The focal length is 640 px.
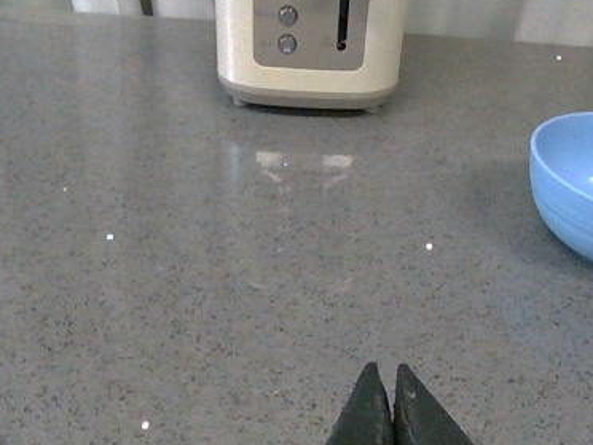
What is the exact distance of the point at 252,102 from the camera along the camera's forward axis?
54.4 centimetres

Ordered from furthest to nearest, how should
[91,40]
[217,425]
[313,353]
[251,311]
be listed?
[91,40] > [251,311] > [313,353] > [217,425]

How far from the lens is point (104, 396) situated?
0.284m

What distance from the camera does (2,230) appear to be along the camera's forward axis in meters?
0.392

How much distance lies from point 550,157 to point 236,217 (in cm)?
20.9

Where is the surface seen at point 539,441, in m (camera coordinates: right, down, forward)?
(0.106, 0.095, 0.268)

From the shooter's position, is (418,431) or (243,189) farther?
(243,189)

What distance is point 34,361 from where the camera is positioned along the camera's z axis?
0.988 feet

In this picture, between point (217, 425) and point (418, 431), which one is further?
point (217, 425)

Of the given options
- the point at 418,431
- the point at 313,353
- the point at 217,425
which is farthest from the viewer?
the point at 313,353

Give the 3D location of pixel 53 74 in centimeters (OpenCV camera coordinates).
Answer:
(-22.8, -13.9, 61.0)

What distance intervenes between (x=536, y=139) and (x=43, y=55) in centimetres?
49.5

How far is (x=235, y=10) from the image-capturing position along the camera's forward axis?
500mm

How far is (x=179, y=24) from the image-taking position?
75.1 centimetres

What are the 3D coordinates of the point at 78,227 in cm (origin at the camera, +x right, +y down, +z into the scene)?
(-13.4, 0.3, 39.7)

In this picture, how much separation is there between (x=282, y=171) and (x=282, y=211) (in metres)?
0.055

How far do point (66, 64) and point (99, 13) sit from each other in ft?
0.567

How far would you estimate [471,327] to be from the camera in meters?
0.328

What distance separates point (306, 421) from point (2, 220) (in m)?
0.242

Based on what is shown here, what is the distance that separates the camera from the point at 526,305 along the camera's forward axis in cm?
34.4

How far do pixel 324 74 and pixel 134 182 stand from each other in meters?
0.177

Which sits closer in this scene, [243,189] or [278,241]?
[278,241]

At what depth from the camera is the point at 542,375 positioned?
30.1cm
